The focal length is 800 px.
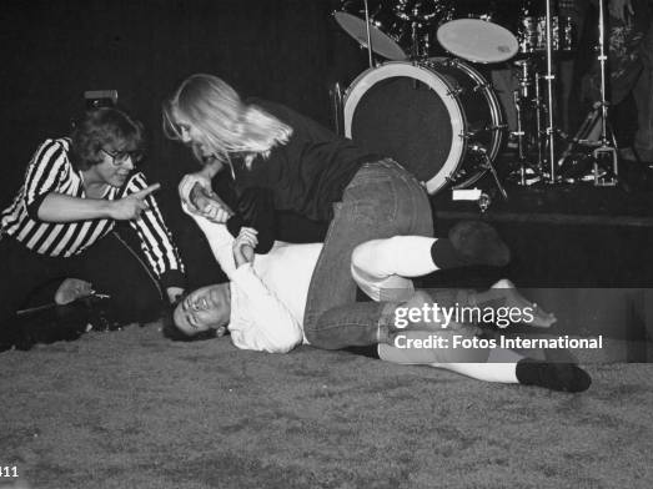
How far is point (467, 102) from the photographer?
154 inches

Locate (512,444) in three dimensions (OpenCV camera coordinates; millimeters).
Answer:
(483, 520, 2082)

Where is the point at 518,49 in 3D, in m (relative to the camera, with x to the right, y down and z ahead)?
(1.00, -1.02, 4.19)

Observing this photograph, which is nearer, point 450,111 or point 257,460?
point 257,460

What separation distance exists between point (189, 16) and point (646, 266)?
226 centimetres

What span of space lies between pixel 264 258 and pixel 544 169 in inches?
64.0

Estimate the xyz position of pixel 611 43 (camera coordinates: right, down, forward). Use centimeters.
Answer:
(157, -111, 443)

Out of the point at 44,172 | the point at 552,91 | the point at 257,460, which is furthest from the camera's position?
the point at 552,91

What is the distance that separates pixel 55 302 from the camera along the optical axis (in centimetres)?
351

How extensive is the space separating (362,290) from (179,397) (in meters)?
0.75

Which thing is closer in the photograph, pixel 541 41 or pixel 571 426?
pixel 571 426

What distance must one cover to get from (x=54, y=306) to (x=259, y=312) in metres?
1.09

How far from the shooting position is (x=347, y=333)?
273 cm

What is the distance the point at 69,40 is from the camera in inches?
133

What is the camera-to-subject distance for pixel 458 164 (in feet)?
12.7

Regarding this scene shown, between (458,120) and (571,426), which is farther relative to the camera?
(458,120)

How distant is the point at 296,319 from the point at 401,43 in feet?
6.67

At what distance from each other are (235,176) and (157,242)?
63 centimetres

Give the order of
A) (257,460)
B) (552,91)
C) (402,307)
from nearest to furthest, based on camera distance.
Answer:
1. (257,460)
2. (402,307)
3. (552,91)

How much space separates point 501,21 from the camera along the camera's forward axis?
175 inches

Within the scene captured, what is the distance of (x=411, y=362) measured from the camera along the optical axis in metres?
2.80

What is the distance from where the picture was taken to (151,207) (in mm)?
3612

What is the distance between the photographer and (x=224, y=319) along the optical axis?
3.19 meters
